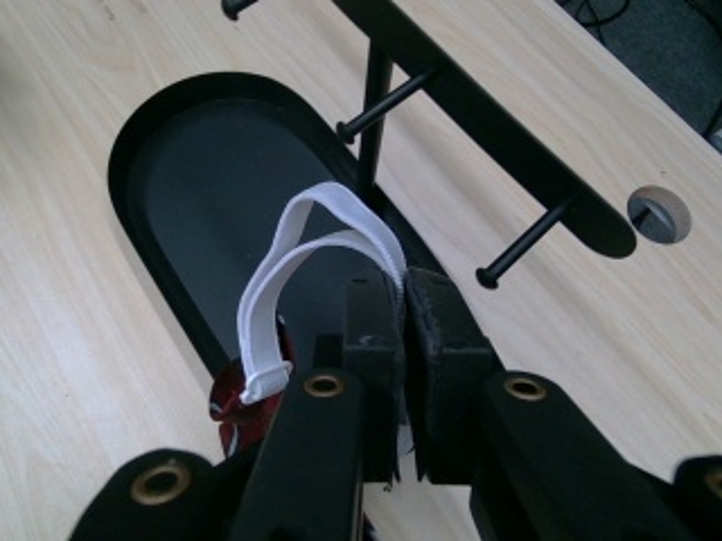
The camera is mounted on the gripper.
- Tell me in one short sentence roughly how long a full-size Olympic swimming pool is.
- An Olympic swimming pool is 50 metres long.
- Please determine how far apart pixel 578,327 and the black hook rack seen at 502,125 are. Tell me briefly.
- Somewhere around 22.0 centimeters.
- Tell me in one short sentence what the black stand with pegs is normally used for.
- It is normally used for hanging up small items.
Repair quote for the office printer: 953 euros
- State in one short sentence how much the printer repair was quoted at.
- The printer repair was quoted at 953 euros.
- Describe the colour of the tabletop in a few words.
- Pale beige wood
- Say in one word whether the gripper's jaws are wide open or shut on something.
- Shut
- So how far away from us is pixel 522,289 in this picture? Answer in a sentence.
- The depth is 34.4 centimeters.
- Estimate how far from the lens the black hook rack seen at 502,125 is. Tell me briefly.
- Close to 16.3 centimeters.
